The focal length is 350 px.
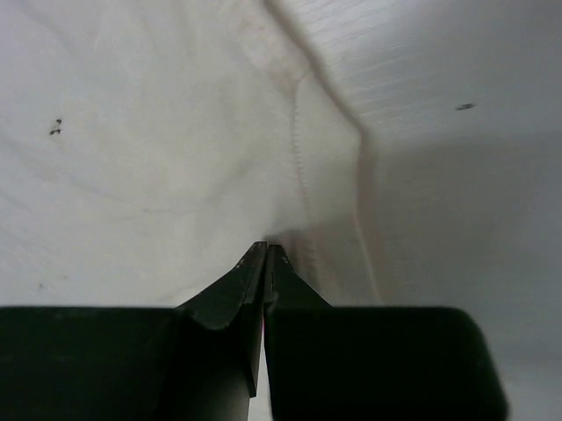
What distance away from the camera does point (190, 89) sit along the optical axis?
0.12m

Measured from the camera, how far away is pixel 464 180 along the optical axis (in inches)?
4.19

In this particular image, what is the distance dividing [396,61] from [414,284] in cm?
8.1

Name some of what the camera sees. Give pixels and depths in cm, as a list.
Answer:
- white shirt (158, 158): 14.9 cm

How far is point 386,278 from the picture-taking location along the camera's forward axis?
5.27 inches

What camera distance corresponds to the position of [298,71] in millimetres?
108

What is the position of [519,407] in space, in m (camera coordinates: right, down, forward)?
(0.104, 0.084, 0.149)

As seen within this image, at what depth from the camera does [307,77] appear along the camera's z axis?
10.8 centimetres

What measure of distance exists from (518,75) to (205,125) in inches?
3.95

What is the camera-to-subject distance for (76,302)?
256 mm

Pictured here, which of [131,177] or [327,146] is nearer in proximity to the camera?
[327,146]

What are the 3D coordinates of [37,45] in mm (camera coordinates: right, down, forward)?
(-100, -70, 140)

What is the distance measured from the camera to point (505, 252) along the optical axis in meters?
0.11

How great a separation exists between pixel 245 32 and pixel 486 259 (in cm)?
11.0

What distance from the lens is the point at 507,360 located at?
0.14 m

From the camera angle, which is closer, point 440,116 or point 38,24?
point 440,116

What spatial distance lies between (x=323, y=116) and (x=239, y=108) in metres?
0.03

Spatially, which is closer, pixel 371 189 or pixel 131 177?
pixel 371 189
